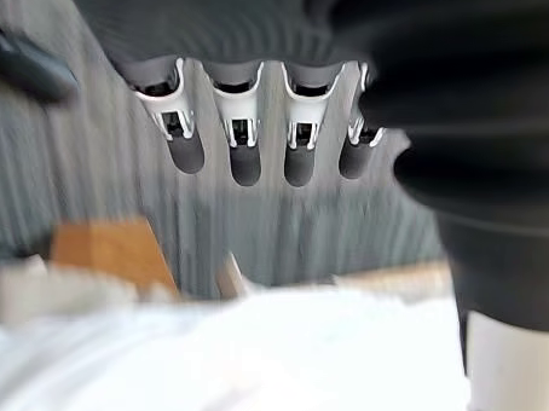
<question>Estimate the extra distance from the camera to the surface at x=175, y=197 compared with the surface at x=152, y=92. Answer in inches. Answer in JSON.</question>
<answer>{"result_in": 21.5}</answer>
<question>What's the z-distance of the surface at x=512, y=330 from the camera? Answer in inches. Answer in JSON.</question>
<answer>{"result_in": 2.5}</answer>
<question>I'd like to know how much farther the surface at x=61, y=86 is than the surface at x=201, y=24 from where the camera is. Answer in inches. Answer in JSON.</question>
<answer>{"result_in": 18.3}</answer>
